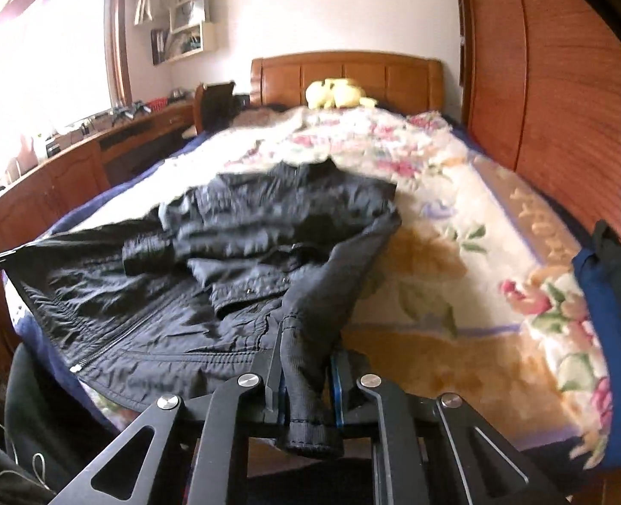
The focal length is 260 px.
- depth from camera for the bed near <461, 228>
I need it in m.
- In this image, the depth of the bed near <461, 228> is roughly 0.46 meters.
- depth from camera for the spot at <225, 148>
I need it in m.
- In this image, the depth of the spot at <225, 148> is roughly 1.08 meters.
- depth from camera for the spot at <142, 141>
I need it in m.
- In this image, the depth of the spot at <142, 141> is roughly 1.37 meters.
